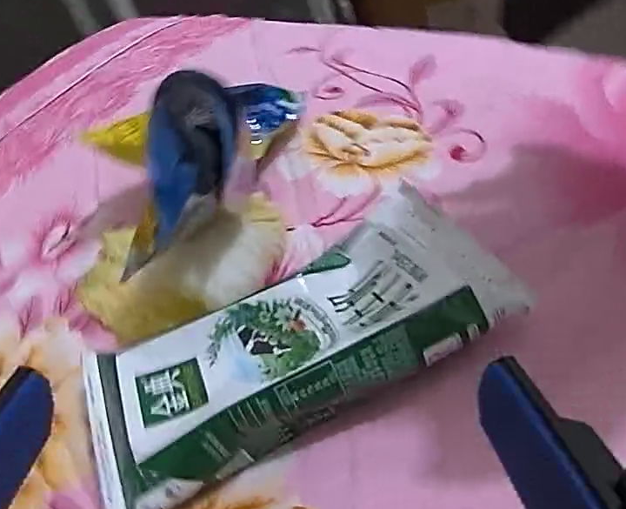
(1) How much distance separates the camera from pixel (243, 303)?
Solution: 8.3 inches.
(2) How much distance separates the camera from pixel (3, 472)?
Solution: 3.2 inches.
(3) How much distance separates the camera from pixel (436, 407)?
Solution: 7.3 inches.
